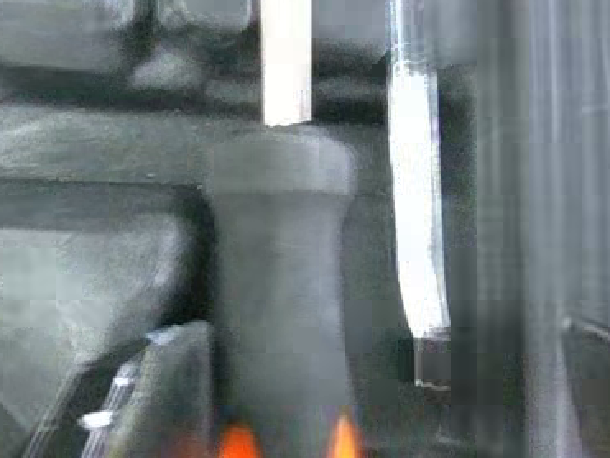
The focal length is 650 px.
<question>Estimate the depth separation of pixel (x=518, y=350) relative to pixel (x=61, y=399). (in metres) Roughly is fine. Leave out the unit.</question>
<answer>0.04</answer>
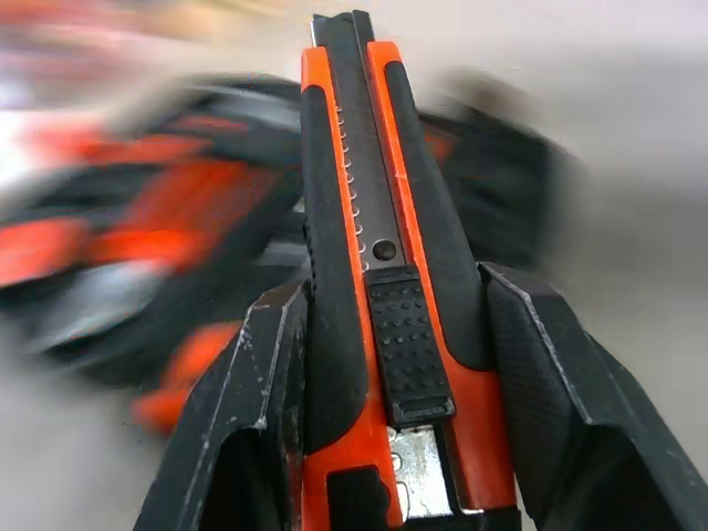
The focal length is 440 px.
<question>Estimate the depth separation of pixel (x=87, y=324) relative to pixel (x=280, y=357). (in metres) Roughly is fine. Leave out the unit.</question>
<answer>0.12</answer>
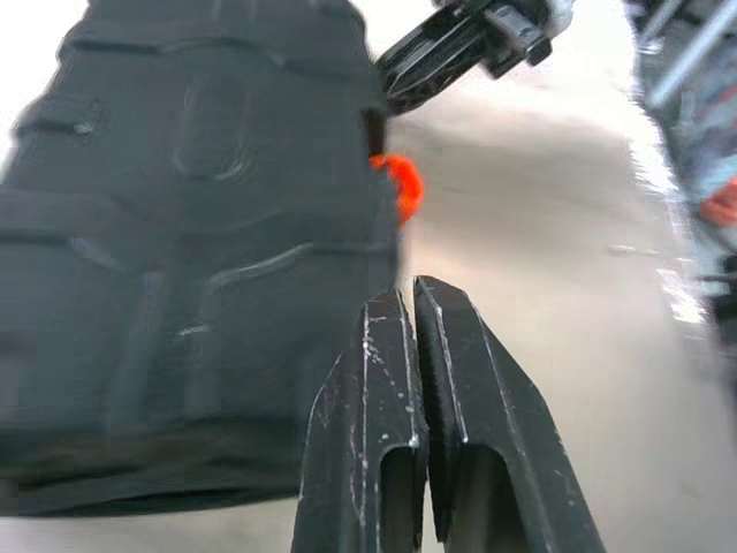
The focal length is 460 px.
<question>Estimate the depth separation of pixel (x=502, y=145) relative to pixel (x=413, y=486). (in metres) Roughly is fine. Leave out the unit.</question>
<answer>0.23</answer>
